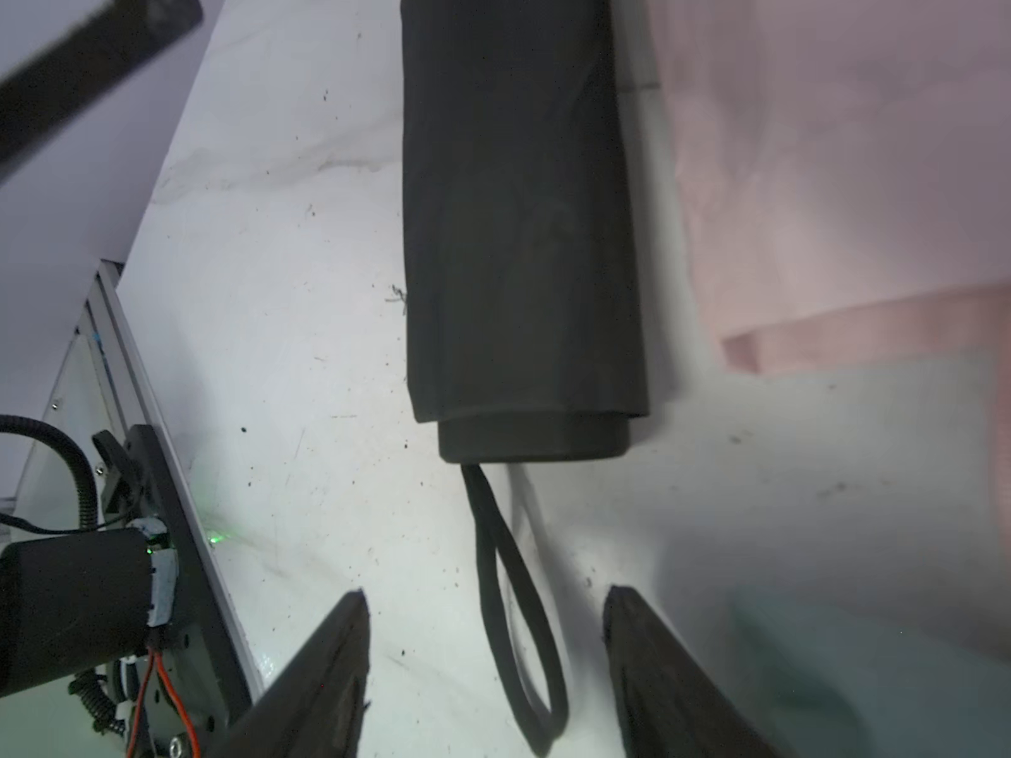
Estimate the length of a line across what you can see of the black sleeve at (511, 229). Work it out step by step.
Actual span: about 6.6 cm
Endpoints: (403, 234), (632, 225)
Span in the image = sqrt((632 - 403)^2 + (234 - 225)^2) = 229 px
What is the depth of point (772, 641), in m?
0.09
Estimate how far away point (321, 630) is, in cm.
8.0
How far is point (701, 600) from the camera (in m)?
0.10
